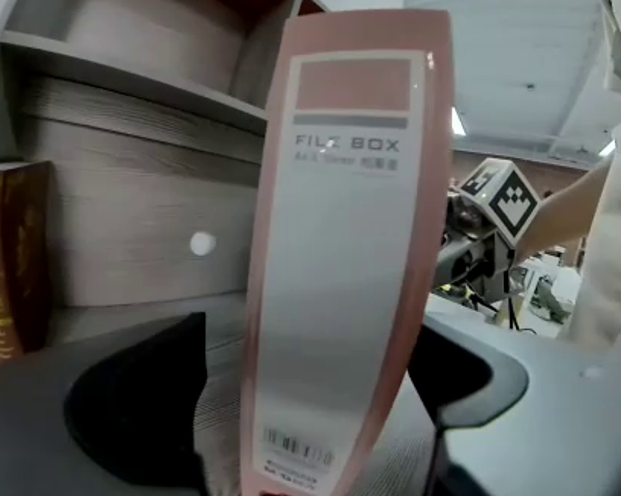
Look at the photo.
**What's the distance to pixel (457, 227) from the camera position? (Unit: cm) Round it. Number only.**
24

**how far between pixel (510, 178) and pixel (178, 70)
(Unit: cm) Round it. Number only.**
46

**which is deeper pixel (203, 244) or pixel (229, 93)**
pixel (203, 244)

**How much depth separates pixel (178, 70) from pixel (244, 49)? (Unit: cm) Round it. Number only.**
4

**Estimate the camera's range to pixel (510, 178). (Unit: cm) Round it. Number only.**
19

